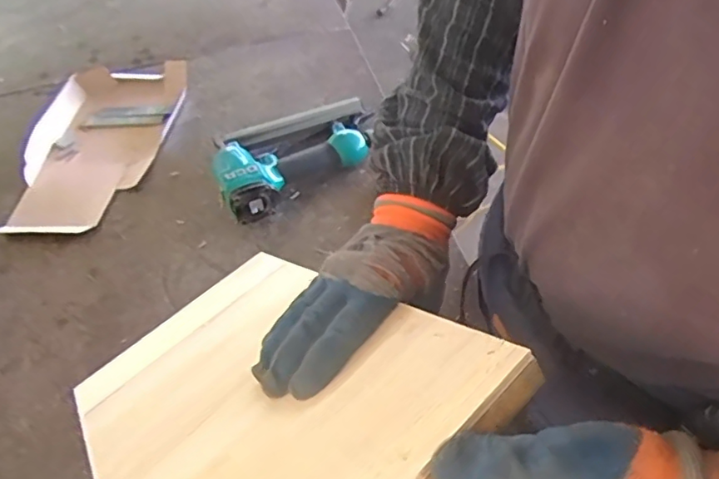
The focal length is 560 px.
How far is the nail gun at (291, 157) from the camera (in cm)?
73.9
